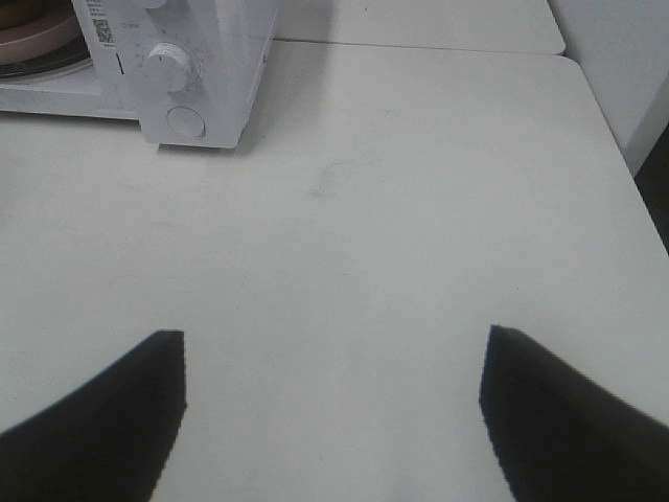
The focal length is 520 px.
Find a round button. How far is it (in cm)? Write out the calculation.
Location: (170, 68)
Edge pixels: (149, 80), (188, 54)
Apparent size = sqrt((188 - 149)^2 + (80 - 54)^2) = 47 px
Real size: about 4.1 cm
Depth = focal length * real size / apparent size = 520 * 4.1 / 47 = 45.4 cm
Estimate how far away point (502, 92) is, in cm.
63.0
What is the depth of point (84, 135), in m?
0.555
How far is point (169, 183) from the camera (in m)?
0.510
